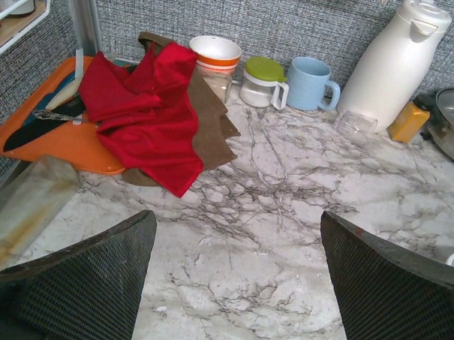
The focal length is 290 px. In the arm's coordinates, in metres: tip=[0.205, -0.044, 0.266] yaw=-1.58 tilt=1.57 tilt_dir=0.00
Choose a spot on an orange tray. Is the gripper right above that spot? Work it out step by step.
Orange tray: at (72, 142)
Where the gripper would land: (194, 335)
Gap right in the image ≈ -0.234 m
Gap up in the image ≈ 0.280 m
Image right, in the arm's axes = (cos(yaw), sin(yaw)) = (cos(-1.58), sin(-1.58)) = (-0.009, -1.000)
Image up, in the arm's axes = (-sin(yaw), cos(yaw)) = (1.000, -0.009)
Move = gap right × image right + gap up × image up = -0.234 × (-0.009, -1.000) + 0.280 × (1.000, -0.009) = (0.282, 0.231) m
Goal = tip + move = (0.205, -0.044) + (0.282, 0.231) = (0.487, 0.187) m
Length of the move = √(0.282² + 0.231²) = 0.365 m
Lined up (within 0.02 m)? 0.365 ≥ 0.02, so no
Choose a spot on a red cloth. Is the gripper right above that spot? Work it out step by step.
Red cloth: at (148, 127)
Where the gripper would land: (194, 335)
Gap right in the image ≈ -0.106 m
Gap up in the image ≈ 0.286 m
Image right, in the arm's axes = (cos(yaw), sin(yaw)) = (cos(-1.58), sin(-1.58)) = (-0.009, -1.000)
Image up, in the arm's axes = (-sin(yaw), cos(yaw)) = (1.000, -0.009)
Move = gap right × image right + gap up × image up = -0.106 × (-0.009, -1.000) + 0.286 × (1.000, -0.009) = (0.287, 0.103) m
Goal = tip + move = (0.205, -0.044) + (0.287, 0.103) = (0.492, 0.059) m
Length of the move = √(0.287² + 0.103²) = 0.305 m
Lined up (within 0.02 m)? 0.305 ≥ 0.02, so no
